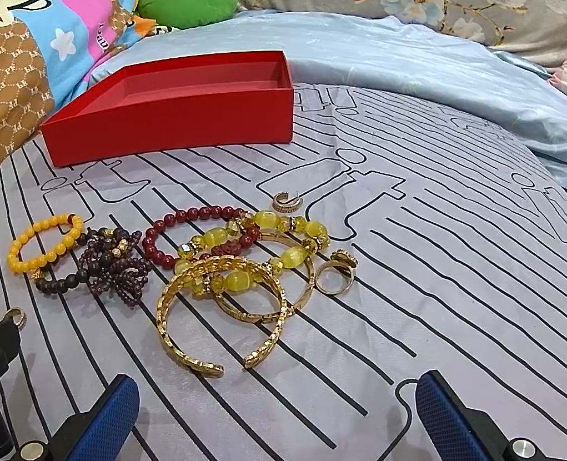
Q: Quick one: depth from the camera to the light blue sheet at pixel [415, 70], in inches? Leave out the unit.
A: 18.8
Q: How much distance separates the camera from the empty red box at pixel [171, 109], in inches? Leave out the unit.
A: 10.6
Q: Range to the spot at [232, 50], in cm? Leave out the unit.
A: 52.3
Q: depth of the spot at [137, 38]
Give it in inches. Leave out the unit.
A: 29.4
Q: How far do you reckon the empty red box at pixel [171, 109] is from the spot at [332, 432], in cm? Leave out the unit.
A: 26.4
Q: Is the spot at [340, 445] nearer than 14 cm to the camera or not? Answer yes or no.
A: Yes
